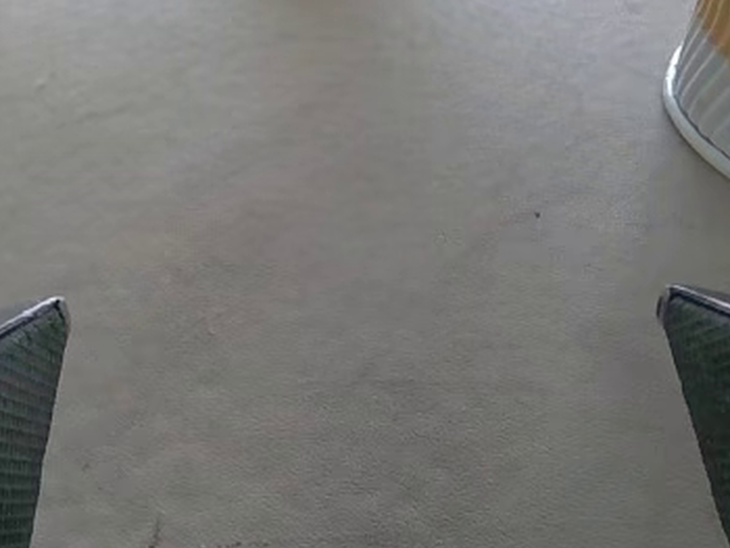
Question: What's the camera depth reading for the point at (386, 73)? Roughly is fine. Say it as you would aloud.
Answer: one hundred eighty-four millimetres

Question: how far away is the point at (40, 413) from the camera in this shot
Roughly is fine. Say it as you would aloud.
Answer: ninety millimetres

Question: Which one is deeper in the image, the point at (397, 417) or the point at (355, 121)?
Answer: the point at (355, 121)

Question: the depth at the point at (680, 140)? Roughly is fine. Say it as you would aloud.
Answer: one hundred fifty-eight millimetres

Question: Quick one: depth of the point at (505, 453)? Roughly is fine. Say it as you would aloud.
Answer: one hundred twenty-three millimetres

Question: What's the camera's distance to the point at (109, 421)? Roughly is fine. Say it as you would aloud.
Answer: one hundred thirty-three millimetres

